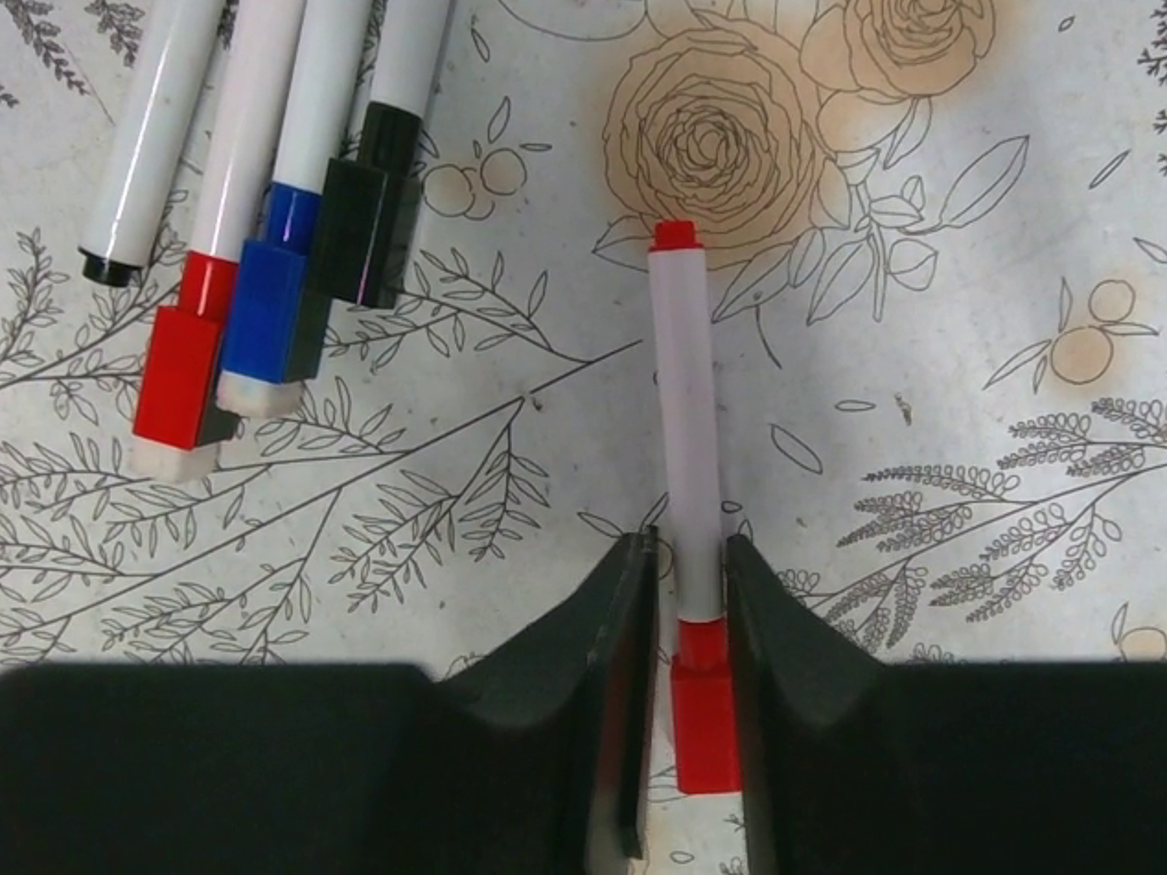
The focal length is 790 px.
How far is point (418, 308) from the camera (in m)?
0.14
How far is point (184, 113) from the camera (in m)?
0.14
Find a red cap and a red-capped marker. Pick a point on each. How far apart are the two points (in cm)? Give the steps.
Red cap: at (704, 673), depth ≈ 14.6 cm
Red-capped marker: at (676, 258), depth ≈ 13.7 cm
Offset across the image ≈ 7.4 cm
Depth offset = 14.6 − 13.7 = 0.9 cm
Total distance = √(offset across the image² + depth offset²) = √(7.4² + 0.9²) = 7.5 cm
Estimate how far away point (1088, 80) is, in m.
0.14
